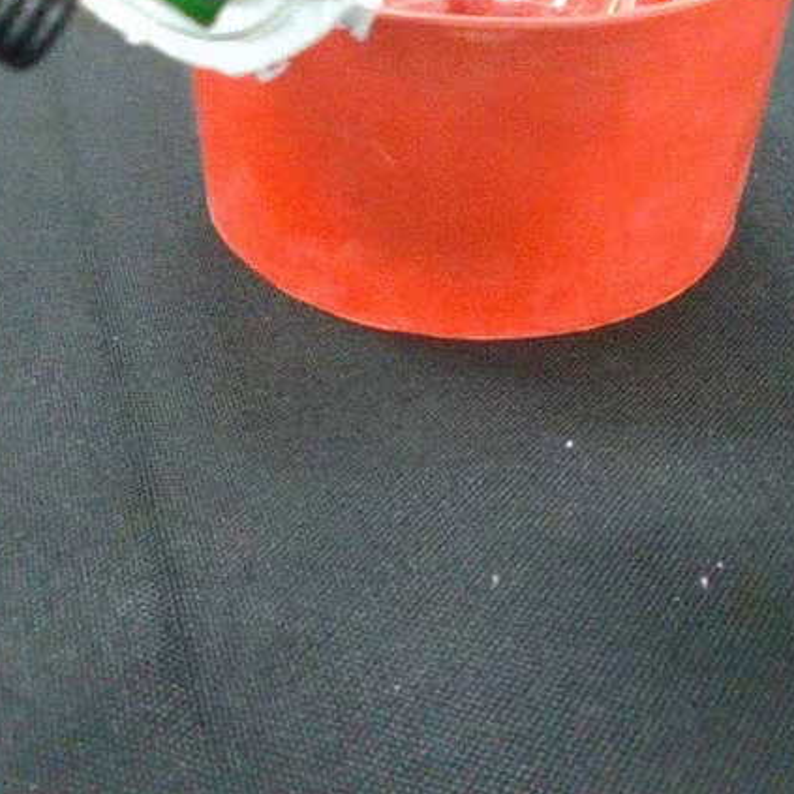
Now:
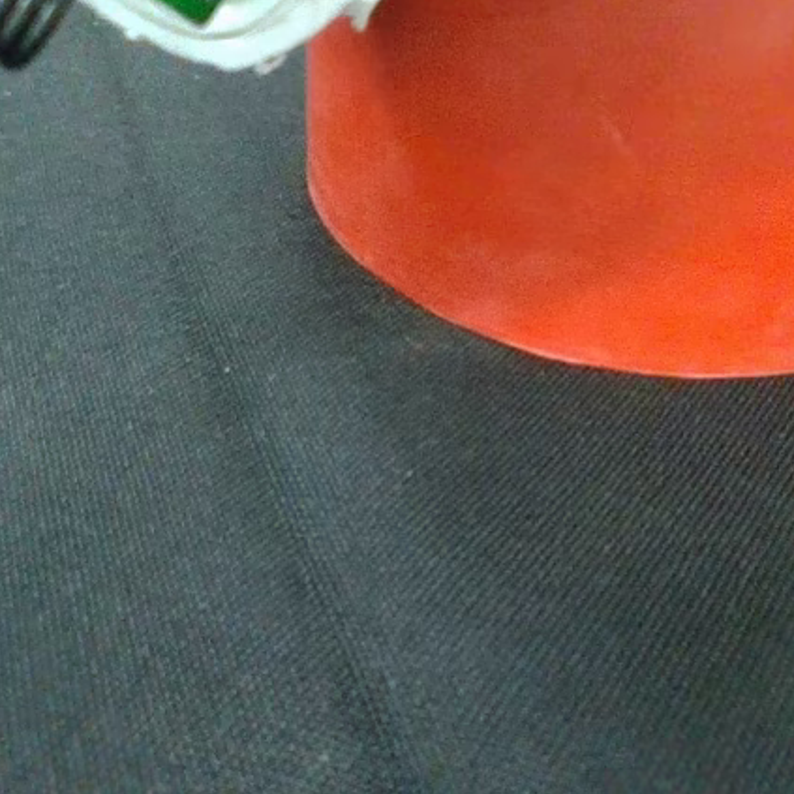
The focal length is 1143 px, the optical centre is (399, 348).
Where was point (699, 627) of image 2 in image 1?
[425, 519]
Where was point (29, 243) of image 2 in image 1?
out of view
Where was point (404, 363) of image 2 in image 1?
[253, 331]
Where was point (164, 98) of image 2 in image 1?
[102, 119]
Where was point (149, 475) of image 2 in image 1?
[43, 417]
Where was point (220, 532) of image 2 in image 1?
[88, 456]
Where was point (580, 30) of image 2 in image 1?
[347, 79]
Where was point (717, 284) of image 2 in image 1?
[482, 266]
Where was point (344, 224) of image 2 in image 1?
[223, 222]
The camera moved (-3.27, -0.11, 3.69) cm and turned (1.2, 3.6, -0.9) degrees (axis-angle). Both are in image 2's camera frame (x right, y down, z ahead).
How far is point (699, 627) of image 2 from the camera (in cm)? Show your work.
Match in image 1: (425, 519)
Lens distortion: small
Corrected for the turn = (425, 519) rotated by (-1.2, -3.6, 0.9) degrees = (350, 543)
Disparity in x = 350 - 699 = -349 px
Pixels from centre = 350 - 399 = -49 px
Depth = (focal length * move right - pixels from centre * move ahead) / disparity = (1143 * (-3.27) - (-49) * 3.69) / (-349) = (-3737.61 - (-180.81)) / (-349) = -3556.8 / (-349) = 10.2 cm
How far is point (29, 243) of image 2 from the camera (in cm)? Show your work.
Match in image 1: out of view, so can't triangulate
Depth ≈ 14.6 cm
